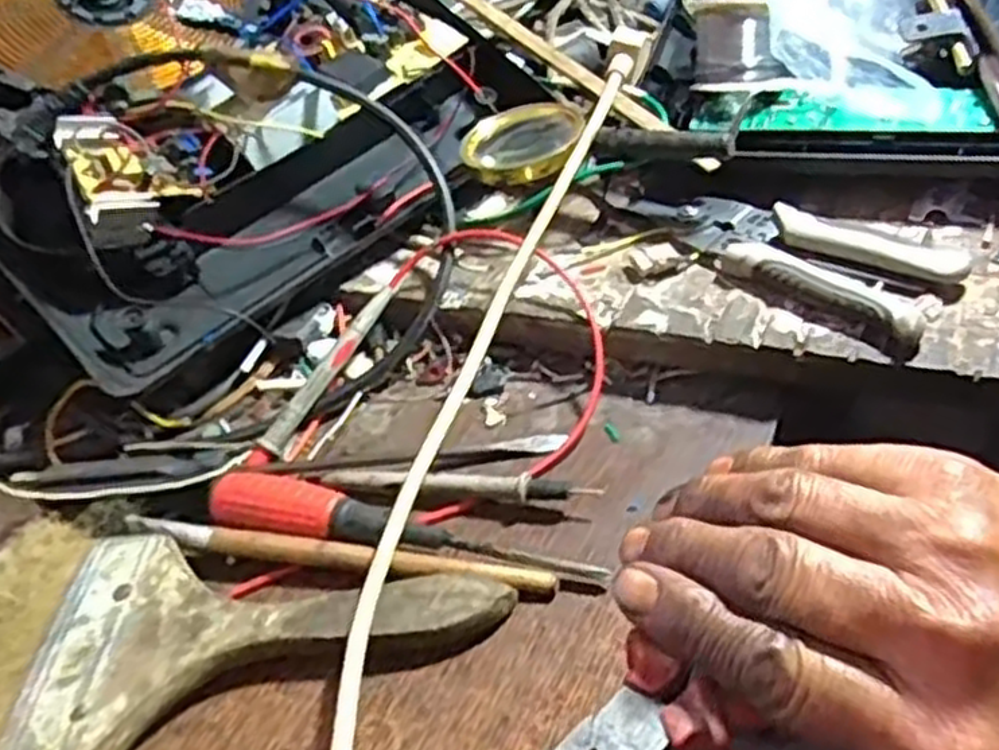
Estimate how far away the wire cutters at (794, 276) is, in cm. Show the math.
Edge pixels: (630, 201), (922, 338)
True size ≈ 15.8 cm
Size in pixels = sqrt((922 - 630)^2 + (338 - 201)^2) = 323 px
Focal length ≈ 920 px
Depth = focal length * true size / size in pixels = 920 * 15.8 / 323 = 45.0 cm
